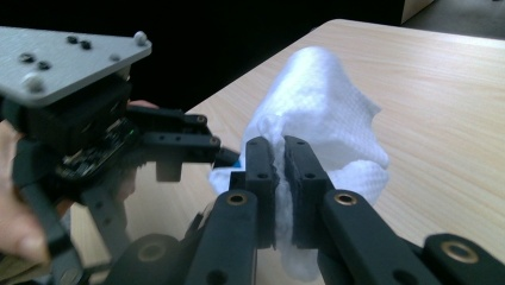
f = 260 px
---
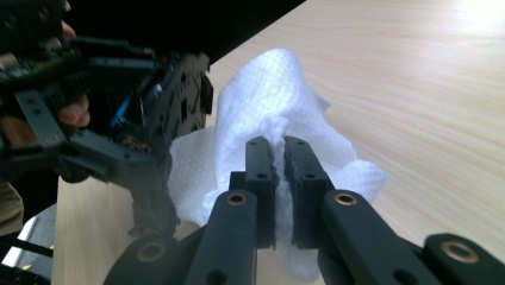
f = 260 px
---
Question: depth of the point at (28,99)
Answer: 13.2 cm.

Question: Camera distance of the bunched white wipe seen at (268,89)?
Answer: 13.4 cm.

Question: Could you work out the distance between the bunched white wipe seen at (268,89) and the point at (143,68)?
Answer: 9.6 cm.

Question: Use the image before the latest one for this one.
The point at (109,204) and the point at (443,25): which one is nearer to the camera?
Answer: The point at (109,204).

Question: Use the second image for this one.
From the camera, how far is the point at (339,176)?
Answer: 11.7 cm.

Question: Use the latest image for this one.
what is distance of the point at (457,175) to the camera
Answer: 18.6 cm.

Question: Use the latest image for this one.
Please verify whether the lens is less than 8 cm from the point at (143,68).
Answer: No.

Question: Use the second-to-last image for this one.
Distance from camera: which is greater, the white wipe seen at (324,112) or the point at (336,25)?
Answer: The point at (336,25).

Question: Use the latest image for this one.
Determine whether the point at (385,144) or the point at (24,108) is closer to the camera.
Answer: The point at (24,108).

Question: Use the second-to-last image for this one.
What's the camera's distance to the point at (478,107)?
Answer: 27.6 cm.

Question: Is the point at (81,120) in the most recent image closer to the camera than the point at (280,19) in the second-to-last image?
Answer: Yes.

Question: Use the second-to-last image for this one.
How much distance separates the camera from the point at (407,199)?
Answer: 23.3 cm.

